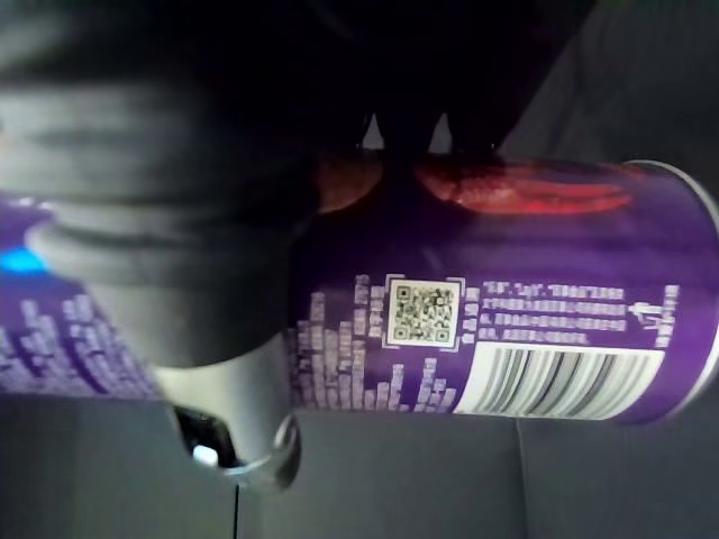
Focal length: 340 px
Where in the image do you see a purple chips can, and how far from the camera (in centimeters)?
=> x=506, y=327, 7.3 cm
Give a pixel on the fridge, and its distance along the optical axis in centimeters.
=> I'd need a view that shows the fridge, and this one doesn't.
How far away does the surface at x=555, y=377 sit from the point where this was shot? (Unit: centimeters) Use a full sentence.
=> The surface at x=555, y=377 sits 7.7 cm from the camera.
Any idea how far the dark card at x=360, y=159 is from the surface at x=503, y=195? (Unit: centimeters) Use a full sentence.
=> I'd need a view that shows the dark card, and this one doesn't.
